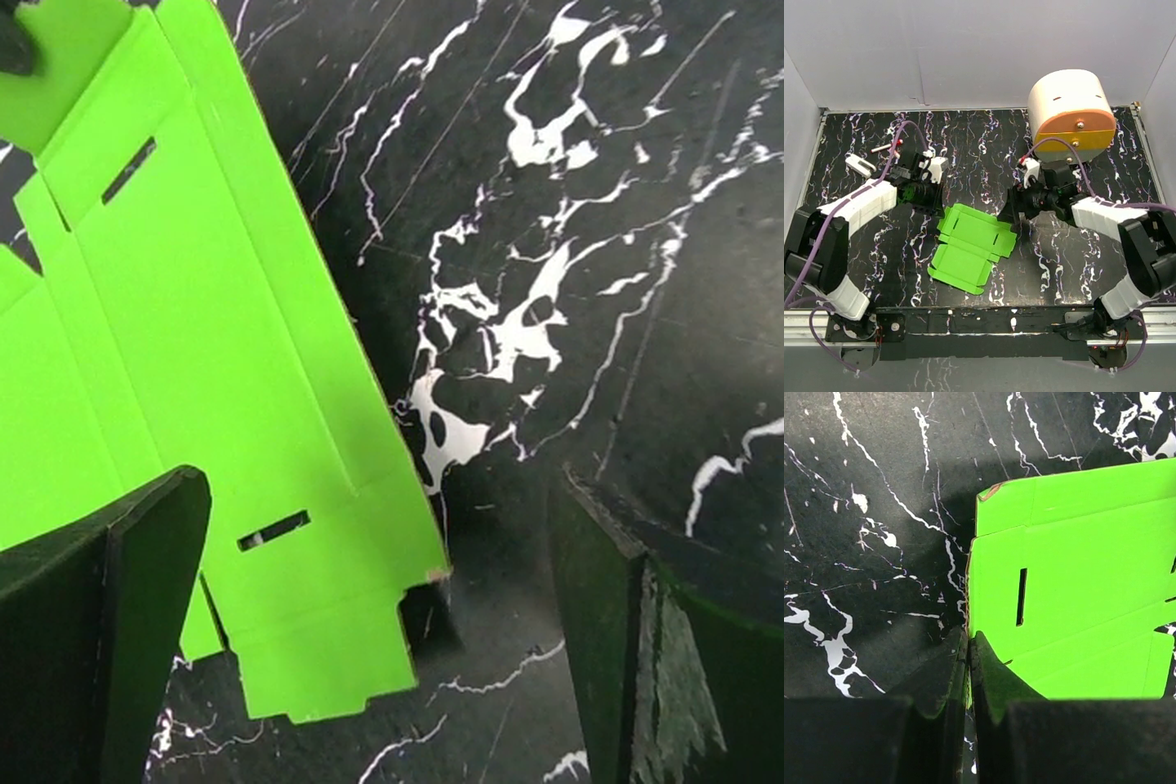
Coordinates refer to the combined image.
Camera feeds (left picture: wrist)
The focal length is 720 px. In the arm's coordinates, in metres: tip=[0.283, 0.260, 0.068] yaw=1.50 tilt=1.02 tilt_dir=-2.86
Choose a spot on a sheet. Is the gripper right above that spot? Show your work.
Sheet: at (187, 324)
Going straight down, the gripper lands at: (474, 471)
Offset right in the picture ≈ -0.084 m
Offset up in the picture ≈ 0.044 m
Picture right, in the arm's axes = (cos(yaw), sin(yaw)) = (cos(1.50), sin(1.50)) = (0.071, 0.997)
Picture up, in the arm's axes = (-sin(yaw), cos(yaw)) = (-0.997, 0.071)
Move = offset right × picture right + offset up × picture up = -0.084 × (0.071, 0.997) + 0.044 × (-0.997, 0.071) = (-0.050, -0.081) m
New position = tip + move = (0.283, 0.260) + (-0.050, -0.081) = (0.233, 0.179) m
Distance to move = √((-0.050)² + (-0.081)²) = 0.095 m
Lined up (within 0.02 m)? 0.095 ≥ 0.02, so no
